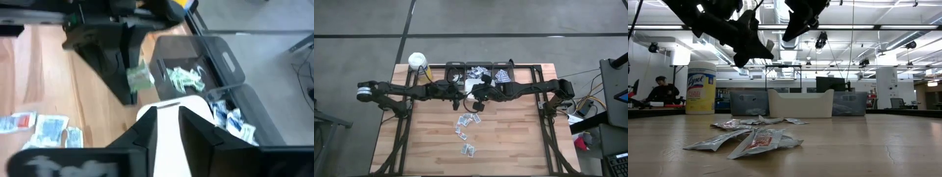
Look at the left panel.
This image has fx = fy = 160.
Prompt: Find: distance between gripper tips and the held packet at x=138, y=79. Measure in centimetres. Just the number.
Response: 5.8

